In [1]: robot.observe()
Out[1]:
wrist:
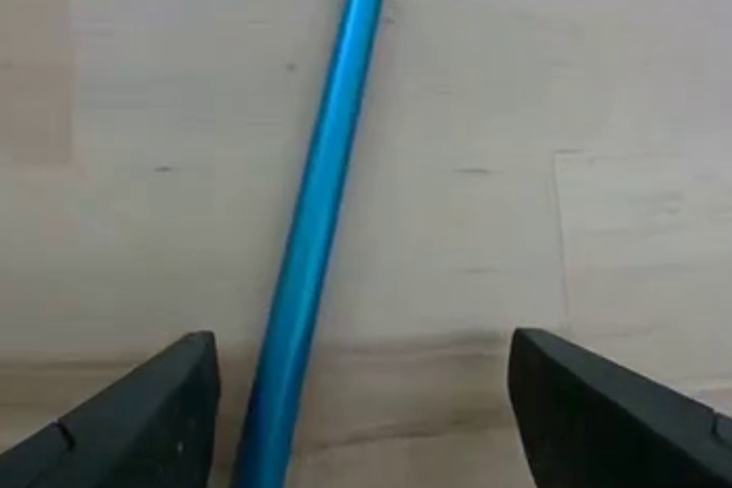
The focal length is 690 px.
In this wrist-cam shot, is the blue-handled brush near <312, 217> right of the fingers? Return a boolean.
false
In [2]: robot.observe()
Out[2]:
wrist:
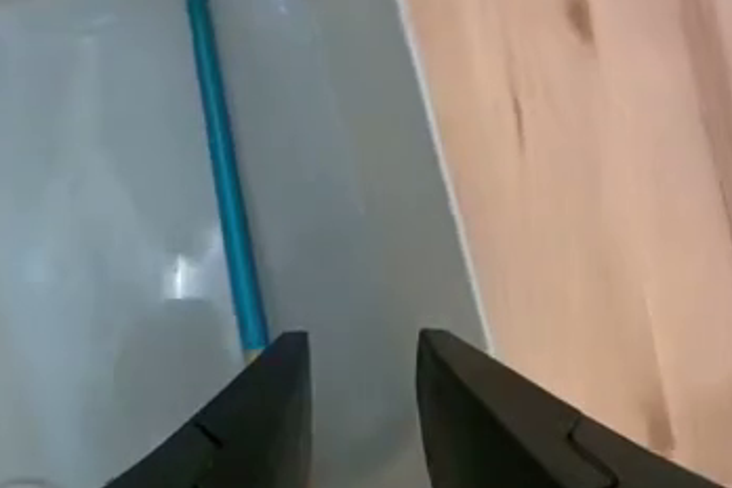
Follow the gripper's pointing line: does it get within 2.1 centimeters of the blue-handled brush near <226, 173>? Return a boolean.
false
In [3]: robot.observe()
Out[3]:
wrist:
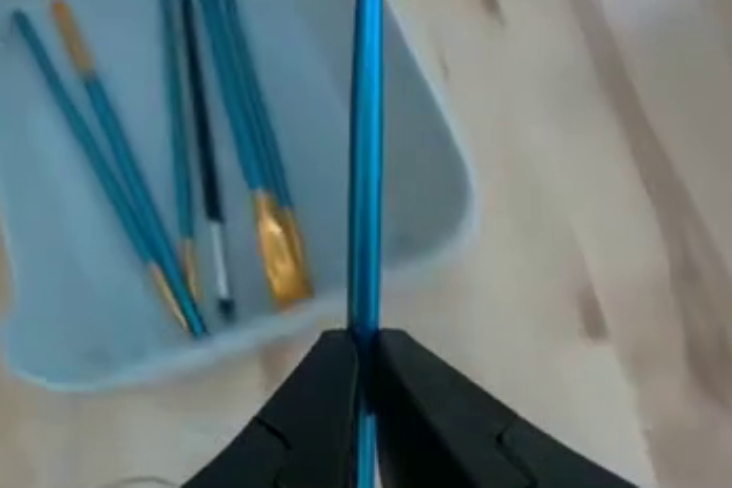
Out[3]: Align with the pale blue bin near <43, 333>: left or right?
left
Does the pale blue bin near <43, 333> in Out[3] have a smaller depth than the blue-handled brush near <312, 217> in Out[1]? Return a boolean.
false
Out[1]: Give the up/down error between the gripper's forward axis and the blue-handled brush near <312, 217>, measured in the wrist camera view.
2.2 centimeters up
